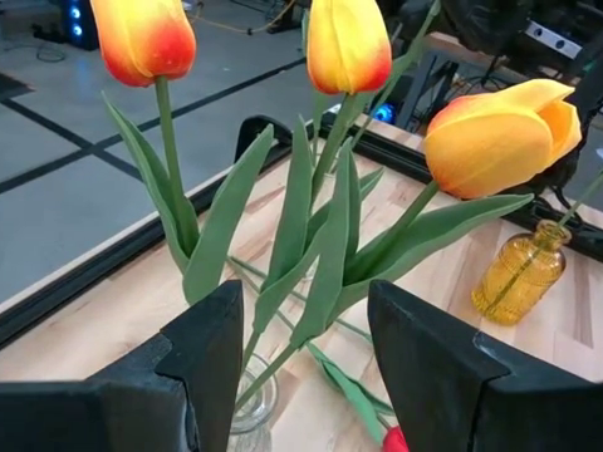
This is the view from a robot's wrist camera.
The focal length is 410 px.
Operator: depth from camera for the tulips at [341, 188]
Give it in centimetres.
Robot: 15.3 cm
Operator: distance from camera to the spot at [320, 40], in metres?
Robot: 0.162 m
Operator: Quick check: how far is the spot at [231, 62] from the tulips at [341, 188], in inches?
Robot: 147.0 in
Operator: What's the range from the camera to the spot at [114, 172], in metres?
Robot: 1.966 m
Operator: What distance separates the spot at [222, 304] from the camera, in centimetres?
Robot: 8.7 cm
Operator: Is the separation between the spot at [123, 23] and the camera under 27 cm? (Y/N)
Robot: Y
